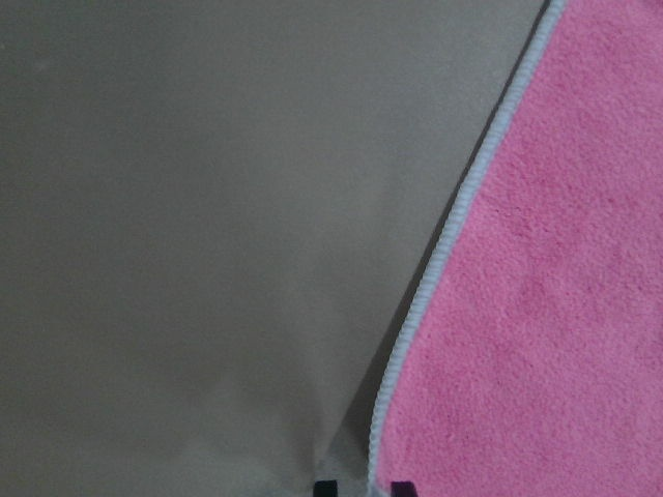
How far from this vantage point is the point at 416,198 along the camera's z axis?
0.174 m

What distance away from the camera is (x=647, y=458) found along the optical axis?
0.641 feet

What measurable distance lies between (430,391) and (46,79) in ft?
0.538

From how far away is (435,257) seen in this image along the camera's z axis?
17.6cm

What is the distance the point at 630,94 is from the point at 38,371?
238 mm

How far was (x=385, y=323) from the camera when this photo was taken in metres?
0.172

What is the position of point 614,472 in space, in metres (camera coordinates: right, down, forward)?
(0.115, 0.090, 0.194)

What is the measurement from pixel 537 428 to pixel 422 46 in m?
0.151

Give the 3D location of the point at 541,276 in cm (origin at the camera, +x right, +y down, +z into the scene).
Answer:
(8.1, 1.0, 18.5)

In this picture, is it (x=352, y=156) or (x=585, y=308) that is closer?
(x=352, y=156)

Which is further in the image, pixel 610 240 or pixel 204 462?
pixel 610 240

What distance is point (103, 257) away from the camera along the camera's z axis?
0.150 meters

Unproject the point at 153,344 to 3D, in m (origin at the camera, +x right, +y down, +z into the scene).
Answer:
(-0.057, 0.030, 0.154)

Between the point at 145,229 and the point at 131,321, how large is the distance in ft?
0.097

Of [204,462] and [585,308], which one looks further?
[585,308]

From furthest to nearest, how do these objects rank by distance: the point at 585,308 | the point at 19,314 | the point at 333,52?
the point at 585,308 > the point at 333,52 > the point at 19,314

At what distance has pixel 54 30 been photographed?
145 millimetres

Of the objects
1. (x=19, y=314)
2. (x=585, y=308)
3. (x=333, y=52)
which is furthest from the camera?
(x=585, y=308)

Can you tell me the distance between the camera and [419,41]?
0.173 meters

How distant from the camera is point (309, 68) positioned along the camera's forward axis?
0.164 metres

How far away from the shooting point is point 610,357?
0.629 ft

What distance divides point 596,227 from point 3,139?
210mm
